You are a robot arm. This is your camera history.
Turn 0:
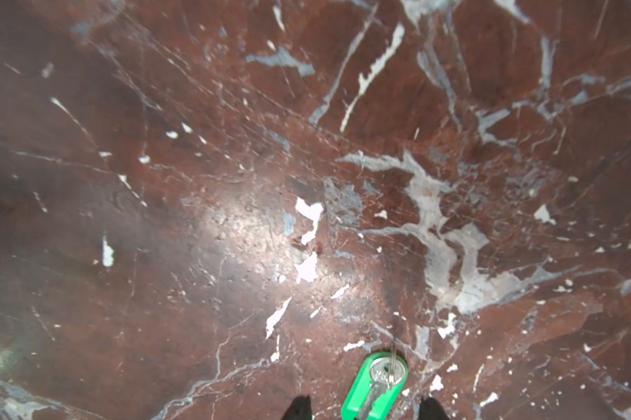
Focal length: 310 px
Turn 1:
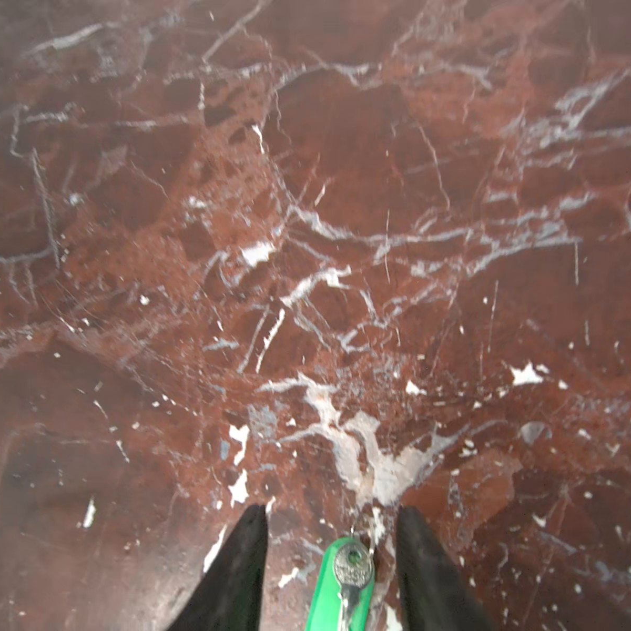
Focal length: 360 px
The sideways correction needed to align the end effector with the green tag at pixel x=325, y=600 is 1 mm to the right.
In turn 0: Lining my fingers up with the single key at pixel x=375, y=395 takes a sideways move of 8 mm to the right.
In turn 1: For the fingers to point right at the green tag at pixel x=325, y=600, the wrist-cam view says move down.
